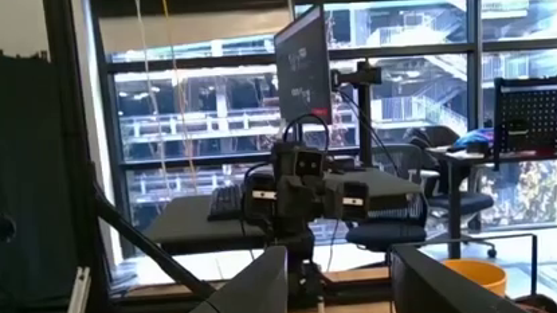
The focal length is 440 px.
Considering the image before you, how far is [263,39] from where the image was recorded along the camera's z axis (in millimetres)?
4199

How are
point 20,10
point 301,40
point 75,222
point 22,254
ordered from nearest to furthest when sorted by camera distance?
point 75,222
point 301,40
point 22,254
point 20,10

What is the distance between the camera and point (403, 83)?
166.09 inches

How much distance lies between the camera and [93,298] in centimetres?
82.3

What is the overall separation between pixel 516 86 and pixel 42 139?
3200 mm

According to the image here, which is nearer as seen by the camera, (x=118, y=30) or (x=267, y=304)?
(x=267, y=304)

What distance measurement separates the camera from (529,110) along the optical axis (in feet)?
7.843

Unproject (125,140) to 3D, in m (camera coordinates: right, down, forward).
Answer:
(-1.468, -0.148, 4.314)

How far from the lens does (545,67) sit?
4.130m

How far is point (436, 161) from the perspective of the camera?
11.115 ft

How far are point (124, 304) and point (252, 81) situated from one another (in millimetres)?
3496

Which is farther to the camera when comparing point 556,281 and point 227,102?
point 227,102

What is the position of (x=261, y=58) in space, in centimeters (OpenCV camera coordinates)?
(-15.6, -91.6, 420.3)

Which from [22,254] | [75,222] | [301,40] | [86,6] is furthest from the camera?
[86,6]

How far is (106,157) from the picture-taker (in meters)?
4.162

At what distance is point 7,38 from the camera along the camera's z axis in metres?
3.501

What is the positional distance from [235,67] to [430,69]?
1.868 meters

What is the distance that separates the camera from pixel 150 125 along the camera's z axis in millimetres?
4292

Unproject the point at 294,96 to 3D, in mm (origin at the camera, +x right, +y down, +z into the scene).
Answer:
(58, -204, 1509)

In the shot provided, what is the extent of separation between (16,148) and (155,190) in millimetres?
1369

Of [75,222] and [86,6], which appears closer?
[75,222]

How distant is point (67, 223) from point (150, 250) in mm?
2775

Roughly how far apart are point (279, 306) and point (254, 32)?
14.050 feet
